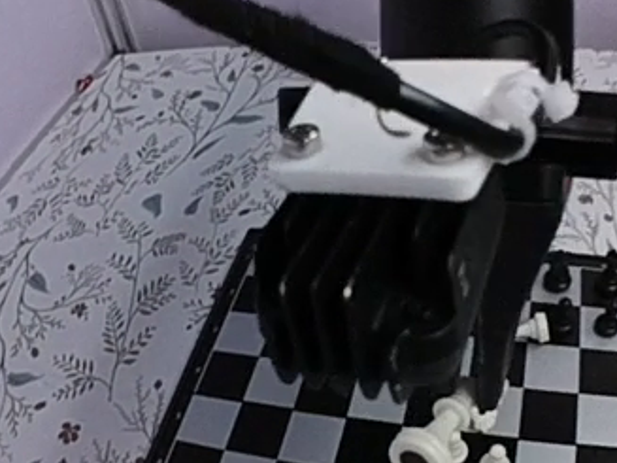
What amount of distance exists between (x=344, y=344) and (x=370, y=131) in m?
0.036

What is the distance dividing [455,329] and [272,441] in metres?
0.272

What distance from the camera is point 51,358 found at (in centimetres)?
43.6

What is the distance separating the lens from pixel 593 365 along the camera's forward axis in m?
0.335

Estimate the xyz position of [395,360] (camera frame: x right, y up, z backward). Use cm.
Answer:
(1.3, -1.9, -9.3)

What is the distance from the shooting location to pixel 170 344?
42.5 cm

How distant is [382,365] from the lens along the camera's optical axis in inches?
3.71

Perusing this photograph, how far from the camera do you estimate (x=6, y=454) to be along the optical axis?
38.2 cm

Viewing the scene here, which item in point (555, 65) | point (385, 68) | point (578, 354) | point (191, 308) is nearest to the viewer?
point (385, 68)

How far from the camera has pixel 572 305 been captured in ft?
1.190

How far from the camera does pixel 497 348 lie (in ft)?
0.578

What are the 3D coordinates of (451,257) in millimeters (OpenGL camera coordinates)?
(21, -4, -92)

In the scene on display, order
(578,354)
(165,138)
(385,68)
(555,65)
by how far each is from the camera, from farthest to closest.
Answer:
(165,138), (578,354), (555,65), (385,68)

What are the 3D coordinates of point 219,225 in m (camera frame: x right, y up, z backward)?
(-0.070, 0.005, -0.505)

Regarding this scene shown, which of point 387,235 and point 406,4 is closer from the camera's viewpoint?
point 387,235

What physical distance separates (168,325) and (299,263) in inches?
14.17

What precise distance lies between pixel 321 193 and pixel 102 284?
412 mm

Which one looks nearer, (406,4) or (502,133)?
(502,133)

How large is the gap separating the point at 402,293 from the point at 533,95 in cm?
4.3

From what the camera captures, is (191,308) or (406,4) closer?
(406,4)

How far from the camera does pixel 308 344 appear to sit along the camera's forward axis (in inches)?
3.90

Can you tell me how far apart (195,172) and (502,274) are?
0.431 m

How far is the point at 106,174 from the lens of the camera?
587 mm
